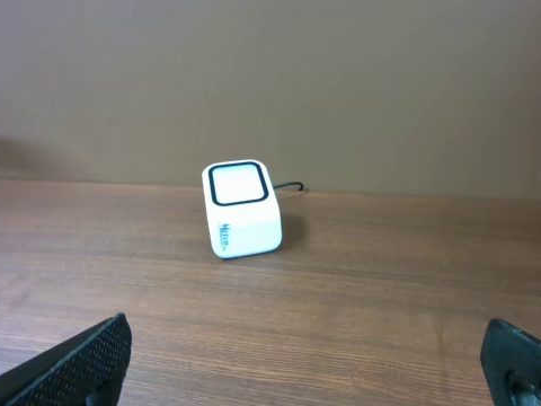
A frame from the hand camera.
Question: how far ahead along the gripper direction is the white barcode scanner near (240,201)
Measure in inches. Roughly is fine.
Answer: 14 in.

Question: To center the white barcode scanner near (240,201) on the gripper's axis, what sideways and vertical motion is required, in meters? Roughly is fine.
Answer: 0.09 m to the left, 0.12 m down.

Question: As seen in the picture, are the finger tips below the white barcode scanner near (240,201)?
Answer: Yes.

